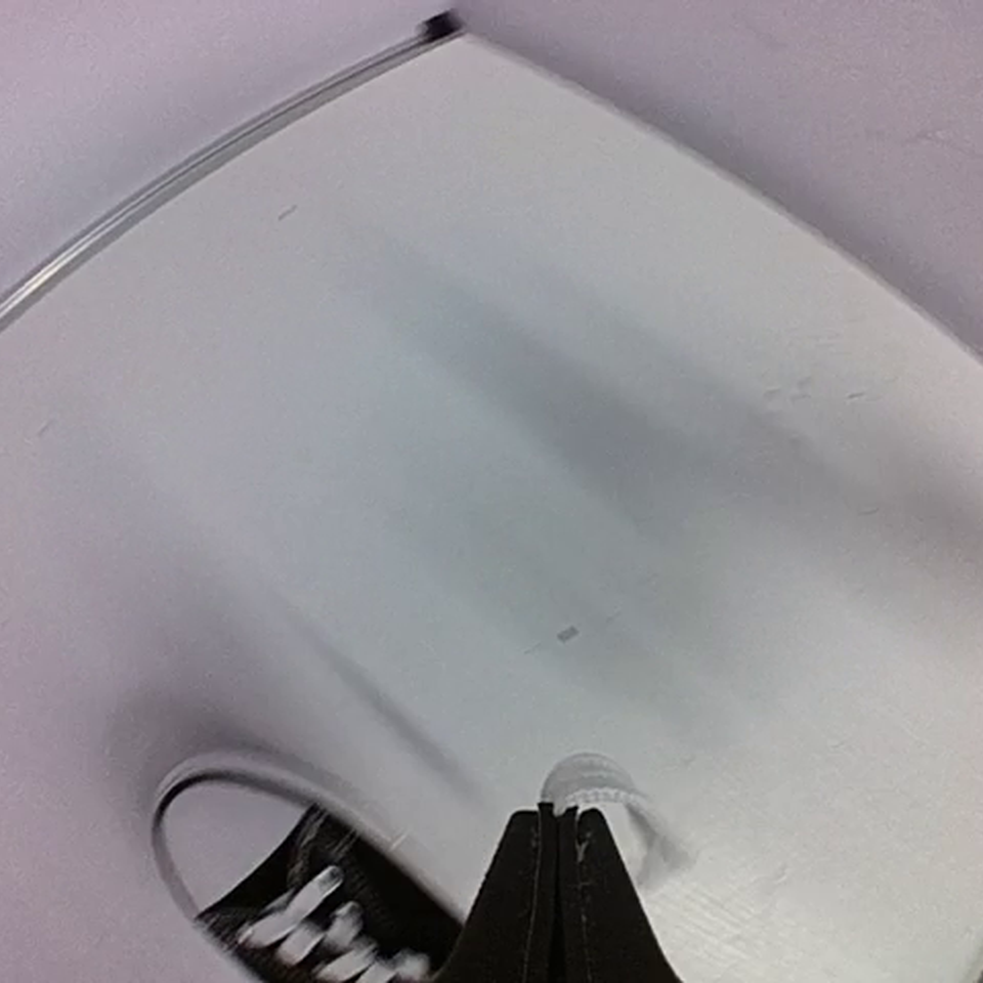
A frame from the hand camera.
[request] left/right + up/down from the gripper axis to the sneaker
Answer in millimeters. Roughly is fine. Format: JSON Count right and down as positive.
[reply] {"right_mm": -115, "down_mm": 143}
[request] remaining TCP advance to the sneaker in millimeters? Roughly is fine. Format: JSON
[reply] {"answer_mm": 79}
